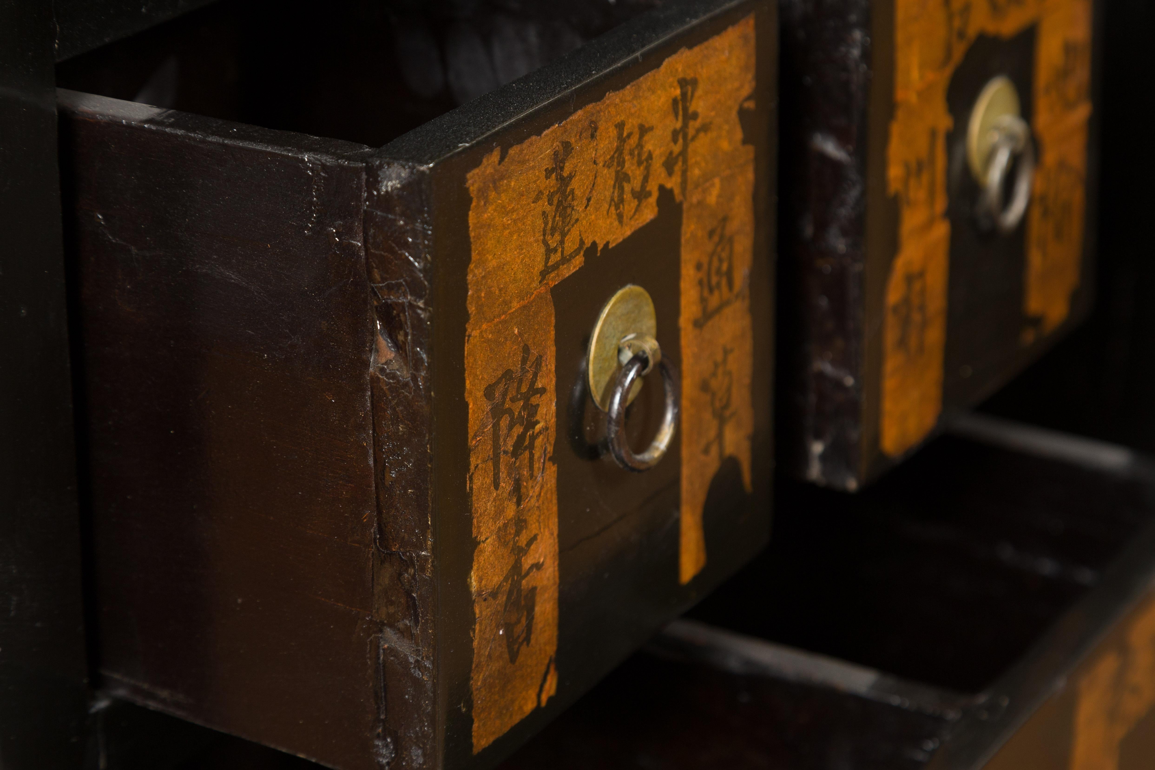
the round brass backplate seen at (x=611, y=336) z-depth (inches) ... 18.1
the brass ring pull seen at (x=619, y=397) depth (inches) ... 17.9
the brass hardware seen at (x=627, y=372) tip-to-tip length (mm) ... 32
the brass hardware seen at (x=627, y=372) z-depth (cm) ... 45.6
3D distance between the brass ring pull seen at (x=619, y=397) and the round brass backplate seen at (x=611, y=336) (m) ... 0.012
